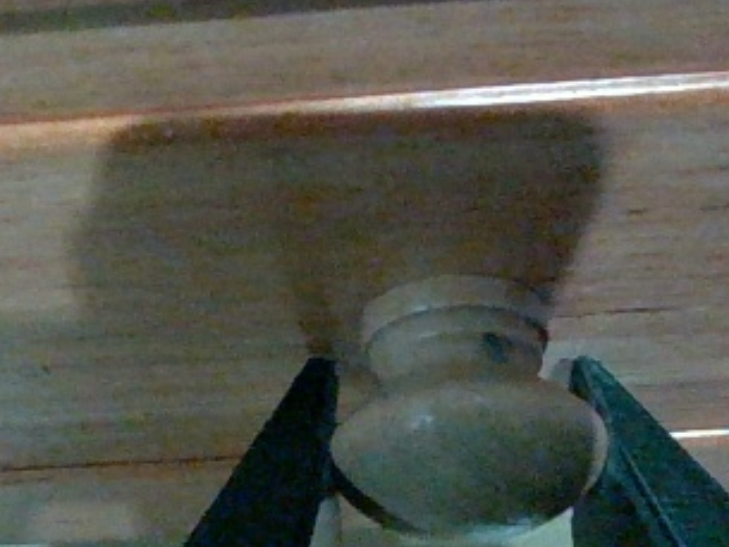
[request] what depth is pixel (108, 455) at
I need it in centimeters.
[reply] 12.2
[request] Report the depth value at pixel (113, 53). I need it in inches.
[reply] 2.5
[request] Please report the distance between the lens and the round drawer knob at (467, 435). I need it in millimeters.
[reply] 79
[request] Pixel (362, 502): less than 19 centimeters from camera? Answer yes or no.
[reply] yes
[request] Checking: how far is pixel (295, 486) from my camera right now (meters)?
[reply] 0.076
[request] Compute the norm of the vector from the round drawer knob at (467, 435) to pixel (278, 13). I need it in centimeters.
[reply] 3.8
